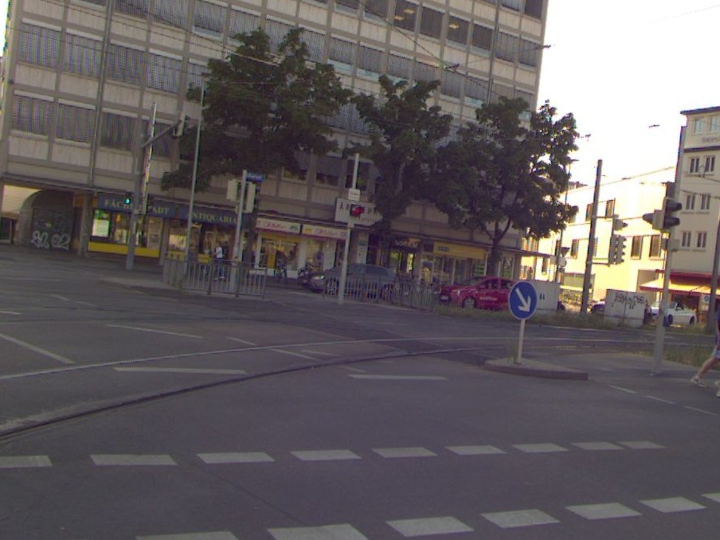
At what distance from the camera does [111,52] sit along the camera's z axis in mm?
38674

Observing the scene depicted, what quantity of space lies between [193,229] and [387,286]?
23.0 meters

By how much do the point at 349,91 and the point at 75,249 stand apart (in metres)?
15.6

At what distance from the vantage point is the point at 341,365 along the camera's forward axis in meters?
11.0

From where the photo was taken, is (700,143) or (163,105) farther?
(700,143)

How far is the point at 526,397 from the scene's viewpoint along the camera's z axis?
389 inches

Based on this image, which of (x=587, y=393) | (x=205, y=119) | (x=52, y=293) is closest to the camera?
(x=587, y=393)

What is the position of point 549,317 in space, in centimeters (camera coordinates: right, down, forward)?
(718, 171, 2899)

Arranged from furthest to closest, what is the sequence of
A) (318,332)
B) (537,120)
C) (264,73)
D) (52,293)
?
1. (537,120)
2. (264,73)
3. (52,293)
4. (318,332)

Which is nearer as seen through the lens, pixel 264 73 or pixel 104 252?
pixel 264 73

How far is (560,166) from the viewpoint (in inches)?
1654

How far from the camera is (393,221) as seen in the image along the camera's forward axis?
4561 centimetres

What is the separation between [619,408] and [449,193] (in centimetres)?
2933

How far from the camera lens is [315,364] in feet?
35.3

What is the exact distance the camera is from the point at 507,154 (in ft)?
140

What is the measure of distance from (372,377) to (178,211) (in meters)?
31.8

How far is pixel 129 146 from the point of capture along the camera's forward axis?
39.5 meters

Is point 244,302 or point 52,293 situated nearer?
point 52,293

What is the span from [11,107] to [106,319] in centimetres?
2687

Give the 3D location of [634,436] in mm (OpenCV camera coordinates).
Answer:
(2877, 1688, 7957)

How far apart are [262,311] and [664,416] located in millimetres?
11710

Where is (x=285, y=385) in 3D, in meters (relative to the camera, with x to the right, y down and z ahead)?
(-0.80, 1.23, 8.91)

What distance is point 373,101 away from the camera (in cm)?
3822
